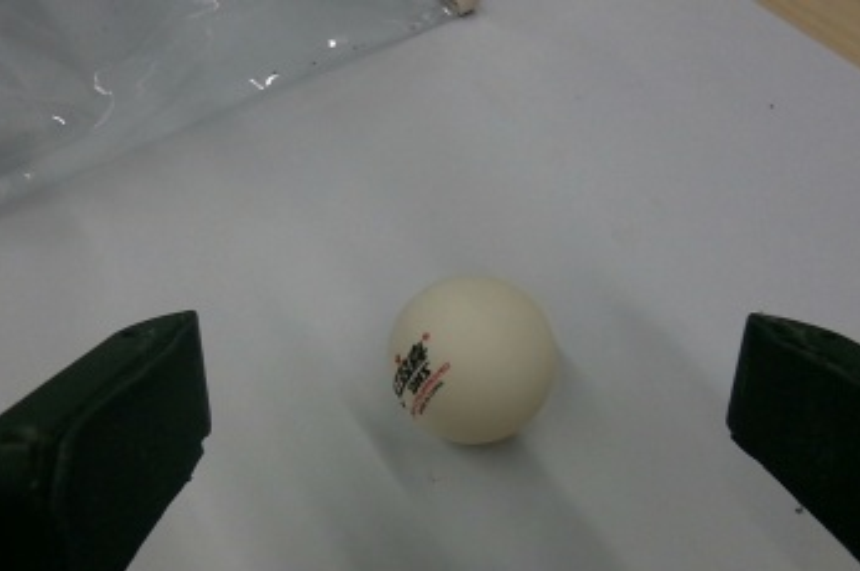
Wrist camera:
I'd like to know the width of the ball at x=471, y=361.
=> About 3.7cm
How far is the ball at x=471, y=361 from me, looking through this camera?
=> About 11.1cm
